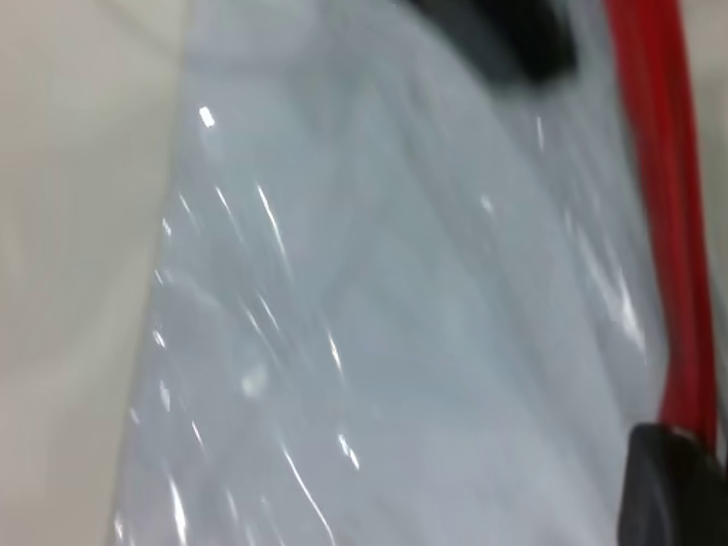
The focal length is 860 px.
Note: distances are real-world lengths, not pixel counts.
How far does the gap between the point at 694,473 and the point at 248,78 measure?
7.84 inches

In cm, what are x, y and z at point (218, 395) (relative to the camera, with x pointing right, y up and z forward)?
(-4.5, -3.8, 26.9)

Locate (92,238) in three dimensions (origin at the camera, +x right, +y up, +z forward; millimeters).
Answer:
(-91, 12, 291)

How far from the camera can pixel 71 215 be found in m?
0.295

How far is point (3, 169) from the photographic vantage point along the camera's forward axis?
12.10 inches

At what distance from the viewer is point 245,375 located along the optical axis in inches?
10.46

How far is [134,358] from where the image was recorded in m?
0.283

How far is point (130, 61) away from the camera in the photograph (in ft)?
0.945

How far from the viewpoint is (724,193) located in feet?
0.704

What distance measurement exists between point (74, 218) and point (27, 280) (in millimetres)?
29

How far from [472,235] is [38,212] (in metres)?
0.155

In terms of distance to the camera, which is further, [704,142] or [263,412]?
[263,412]

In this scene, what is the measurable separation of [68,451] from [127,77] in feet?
0.416

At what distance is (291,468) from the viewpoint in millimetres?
257

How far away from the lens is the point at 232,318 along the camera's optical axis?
10.60 inches

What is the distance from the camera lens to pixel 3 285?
0.305 meters

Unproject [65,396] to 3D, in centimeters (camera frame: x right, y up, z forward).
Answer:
(-10.0, -4.2, 29.2)

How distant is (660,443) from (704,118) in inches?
4.77

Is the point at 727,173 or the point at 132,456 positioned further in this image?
the point at 132,456

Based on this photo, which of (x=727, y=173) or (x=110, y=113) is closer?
(x=727, y=173)

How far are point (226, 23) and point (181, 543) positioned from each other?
16.5 cm
